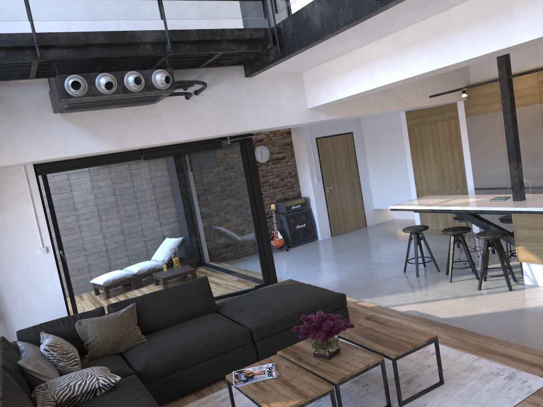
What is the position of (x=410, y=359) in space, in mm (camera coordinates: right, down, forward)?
(1071, 1142, 3617)

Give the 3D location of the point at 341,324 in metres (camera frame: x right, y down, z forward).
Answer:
(0.45, 0.73, 3.01)

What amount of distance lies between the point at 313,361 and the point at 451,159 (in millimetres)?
5805

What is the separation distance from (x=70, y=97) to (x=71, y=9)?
2.34 ft

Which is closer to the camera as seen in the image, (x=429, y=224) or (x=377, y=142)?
(x=429, y=224)

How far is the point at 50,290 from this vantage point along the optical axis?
485 cm

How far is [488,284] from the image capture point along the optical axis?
5522mm

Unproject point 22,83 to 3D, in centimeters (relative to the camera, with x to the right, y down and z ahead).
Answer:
(-230, -117, 434)

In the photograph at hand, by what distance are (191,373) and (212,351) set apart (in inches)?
8.8

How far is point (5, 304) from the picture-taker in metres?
4.65

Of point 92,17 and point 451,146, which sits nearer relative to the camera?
point 92,17

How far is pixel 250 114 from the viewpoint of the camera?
18.1 feet

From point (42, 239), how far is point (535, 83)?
6500 mm

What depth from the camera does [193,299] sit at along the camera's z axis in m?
4.38

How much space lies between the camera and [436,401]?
9.82 ft

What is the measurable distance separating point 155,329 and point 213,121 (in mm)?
2373

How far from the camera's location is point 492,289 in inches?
210

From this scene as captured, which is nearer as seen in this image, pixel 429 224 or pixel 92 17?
pixel 92 17

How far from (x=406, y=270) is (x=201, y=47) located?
415 cm

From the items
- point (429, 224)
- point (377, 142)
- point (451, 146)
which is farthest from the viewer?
point (377, 142)

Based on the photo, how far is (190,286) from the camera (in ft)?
14.5

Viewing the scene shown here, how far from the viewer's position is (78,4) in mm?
3881

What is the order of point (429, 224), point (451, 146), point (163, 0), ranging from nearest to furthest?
1. point (163, 0)
2. point (451, 146)
3. point (429, 224)
